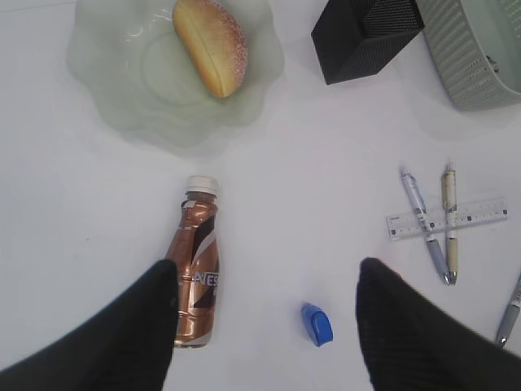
Hauling the bottle @ (192,252) over to the blue sharpener, which side of the bottle @ (192,252) is the trailing side, right or left? -> Left
If paper is unrolled rightward across the image from beyond both, which of the bottle @ (192,252) or the blue sharpener vanishes under it second? -> The blue sharpener
